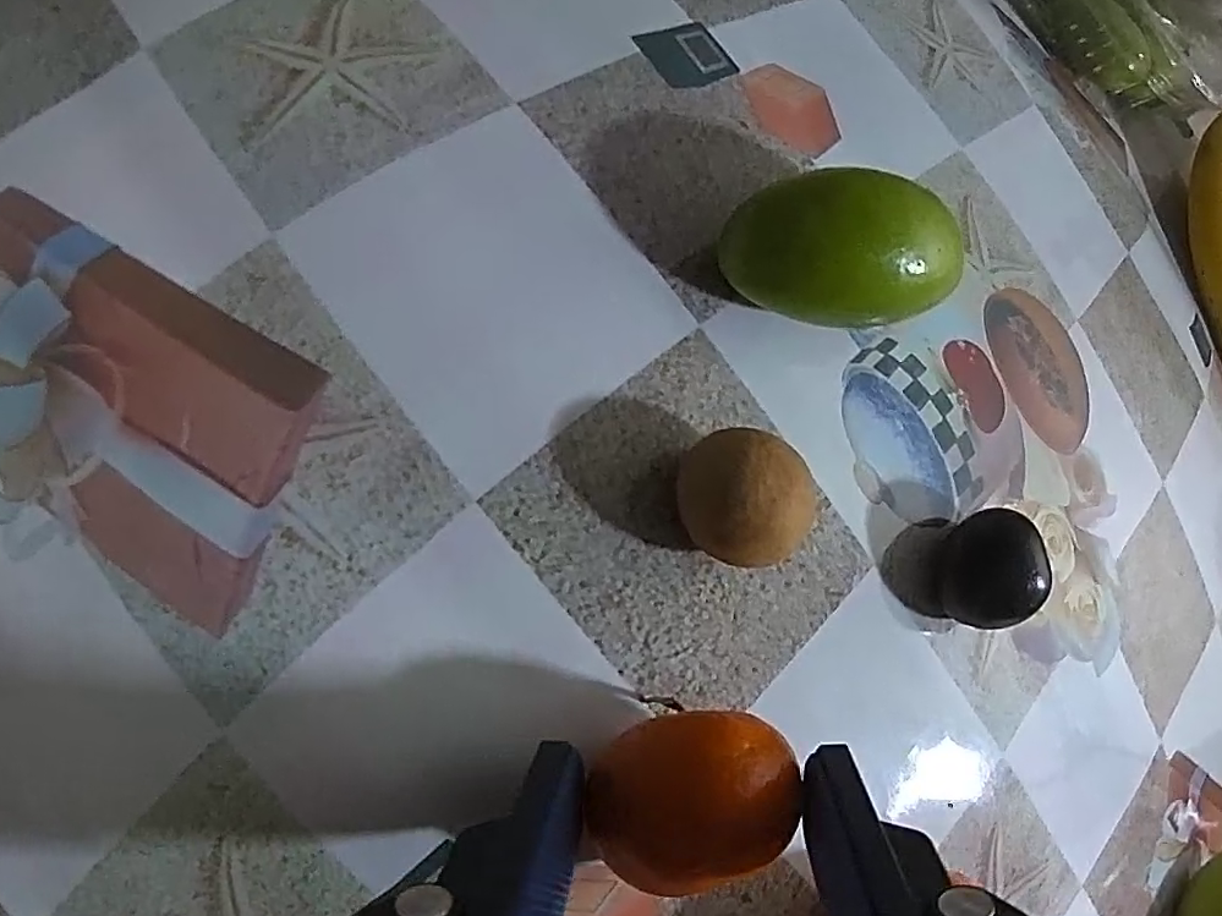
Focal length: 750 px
To grasp the tan round fruit near <749, 502>, what opening width is needed? (in centimetres)
2.6cm

